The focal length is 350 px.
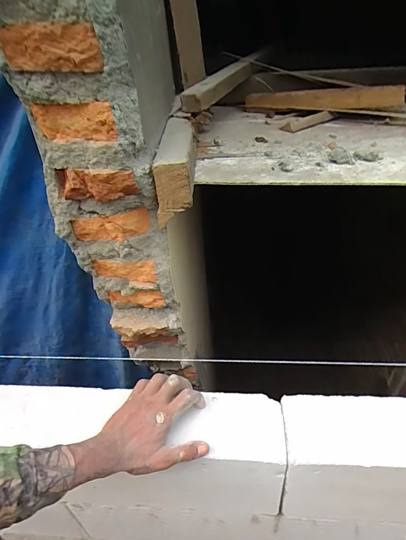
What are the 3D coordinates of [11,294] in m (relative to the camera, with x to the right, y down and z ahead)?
(-0.556, 0.070, 1.013)

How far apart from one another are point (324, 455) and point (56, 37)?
0.560 m

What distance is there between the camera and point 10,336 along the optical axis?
1111 millimetres

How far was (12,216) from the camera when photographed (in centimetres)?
89.8

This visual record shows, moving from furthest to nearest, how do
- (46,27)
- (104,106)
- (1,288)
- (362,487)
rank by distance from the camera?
(1,288) → (362,487) → (104,106) → (46,27)

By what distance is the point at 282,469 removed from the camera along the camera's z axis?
1.537ft

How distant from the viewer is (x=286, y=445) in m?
0.471

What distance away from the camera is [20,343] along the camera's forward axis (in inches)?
44.86

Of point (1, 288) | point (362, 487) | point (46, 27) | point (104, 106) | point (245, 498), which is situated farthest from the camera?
point (1, 288)

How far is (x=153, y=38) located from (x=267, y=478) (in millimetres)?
600

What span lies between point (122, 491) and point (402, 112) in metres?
0.928

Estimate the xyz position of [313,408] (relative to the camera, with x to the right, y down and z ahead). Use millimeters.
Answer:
(160, 201, 507)

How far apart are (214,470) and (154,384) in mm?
143

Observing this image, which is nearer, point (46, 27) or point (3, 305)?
point (46, 27)

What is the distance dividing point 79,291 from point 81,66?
794 mm

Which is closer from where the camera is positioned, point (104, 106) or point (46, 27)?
point (46, 27)

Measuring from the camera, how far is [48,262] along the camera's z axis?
0.950 m

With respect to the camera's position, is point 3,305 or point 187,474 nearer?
point 187,474

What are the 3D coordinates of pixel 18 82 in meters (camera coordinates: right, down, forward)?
(-0.186, -0.189, 0.350)

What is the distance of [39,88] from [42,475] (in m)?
0.400

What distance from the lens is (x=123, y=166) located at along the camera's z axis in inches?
15.87

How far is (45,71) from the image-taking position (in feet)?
1.119

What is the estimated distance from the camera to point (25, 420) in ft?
1.715
